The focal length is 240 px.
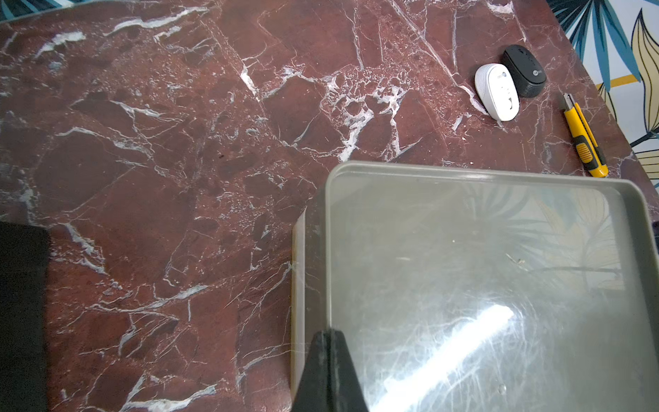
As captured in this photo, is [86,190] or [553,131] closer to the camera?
[86,190]

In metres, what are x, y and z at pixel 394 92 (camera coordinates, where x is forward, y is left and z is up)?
(0.381, -0.104, 0.170)

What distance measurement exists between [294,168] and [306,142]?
1.55 inches

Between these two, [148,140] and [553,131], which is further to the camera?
[553,131]

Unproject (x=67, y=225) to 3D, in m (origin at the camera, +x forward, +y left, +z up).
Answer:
(0.259, 0.289, -0.020)

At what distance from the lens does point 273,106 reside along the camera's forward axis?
333 mm

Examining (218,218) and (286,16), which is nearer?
(218,218)

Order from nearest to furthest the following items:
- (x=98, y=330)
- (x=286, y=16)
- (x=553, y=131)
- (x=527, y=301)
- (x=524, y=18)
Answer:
(x=527, y=301) < (x=98, y=330) < (x=286, y=16) < (x=553, y=131) < (x=524, y=18)

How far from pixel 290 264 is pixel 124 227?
194mm

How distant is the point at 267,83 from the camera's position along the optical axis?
0.336 meters

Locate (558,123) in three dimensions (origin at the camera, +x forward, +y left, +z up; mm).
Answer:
(455, -438, 148)

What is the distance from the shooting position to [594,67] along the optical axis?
0.527m

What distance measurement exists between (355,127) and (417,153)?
106mm

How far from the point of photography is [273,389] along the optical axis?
27.7 cm

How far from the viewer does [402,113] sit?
1.243ft

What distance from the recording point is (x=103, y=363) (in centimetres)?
24.7

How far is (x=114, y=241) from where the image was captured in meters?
0.266

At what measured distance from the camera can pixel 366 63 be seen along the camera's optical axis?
0.379m

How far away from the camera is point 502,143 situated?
0.415m

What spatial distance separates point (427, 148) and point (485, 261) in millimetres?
265

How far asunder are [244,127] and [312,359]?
303 millimetres

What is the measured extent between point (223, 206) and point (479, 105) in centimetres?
44.5

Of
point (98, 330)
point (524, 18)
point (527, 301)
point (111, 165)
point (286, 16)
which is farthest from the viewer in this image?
point (524, 18)
